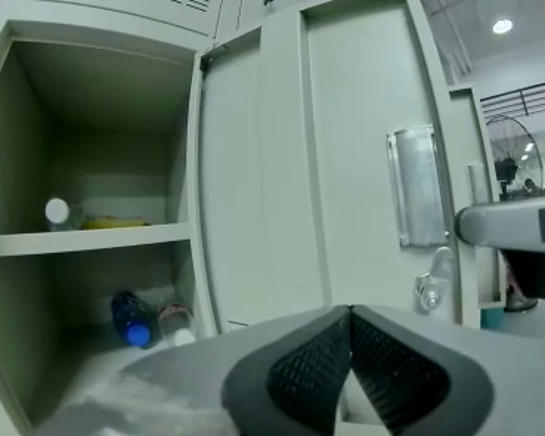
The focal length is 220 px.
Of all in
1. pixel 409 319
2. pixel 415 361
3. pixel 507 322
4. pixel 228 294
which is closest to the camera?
pixel 415 361

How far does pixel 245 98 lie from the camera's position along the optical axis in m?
0.209

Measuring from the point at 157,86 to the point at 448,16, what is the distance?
548.0 cm

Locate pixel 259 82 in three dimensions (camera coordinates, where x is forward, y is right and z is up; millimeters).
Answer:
(193, -19, 127)

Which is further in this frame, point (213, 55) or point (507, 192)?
point (507, 192)

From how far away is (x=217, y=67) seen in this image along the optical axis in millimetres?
237

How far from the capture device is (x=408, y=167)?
130 millimetres

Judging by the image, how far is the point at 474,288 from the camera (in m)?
0.103

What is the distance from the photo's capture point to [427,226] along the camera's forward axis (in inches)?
4.88

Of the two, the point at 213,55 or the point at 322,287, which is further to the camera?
the point at 213,55

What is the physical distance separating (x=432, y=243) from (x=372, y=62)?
0.148 metres

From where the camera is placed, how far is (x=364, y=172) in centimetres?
14.9

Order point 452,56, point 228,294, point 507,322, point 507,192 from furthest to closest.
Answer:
point 452,56
point 507,192
point 507,322
point 228,294

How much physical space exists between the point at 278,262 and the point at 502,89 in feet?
20.757

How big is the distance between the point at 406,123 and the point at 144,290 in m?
0.645

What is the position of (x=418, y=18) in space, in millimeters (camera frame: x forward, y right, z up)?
(112, 108, 165)

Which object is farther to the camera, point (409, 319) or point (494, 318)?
point (494, 318)

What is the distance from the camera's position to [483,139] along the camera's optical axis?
0.810ft

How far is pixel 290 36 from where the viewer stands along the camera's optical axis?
0.556ft

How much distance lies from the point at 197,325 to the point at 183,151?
301 mm

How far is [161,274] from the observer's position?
578 mm

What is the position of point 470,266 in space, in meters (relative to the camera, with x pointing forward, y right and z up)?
(0.104, 0.121, -0.036)

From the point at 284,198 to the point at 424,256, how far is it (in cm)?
11.3
